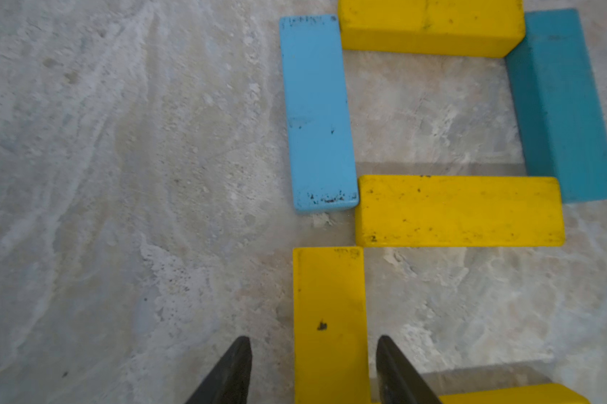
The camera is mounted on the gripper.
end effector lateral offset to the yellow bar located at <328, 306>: 6 mm right
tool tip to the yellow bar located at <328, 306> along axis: 10 mm
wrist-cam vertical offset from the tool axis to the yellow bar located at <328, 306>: 9 mm up
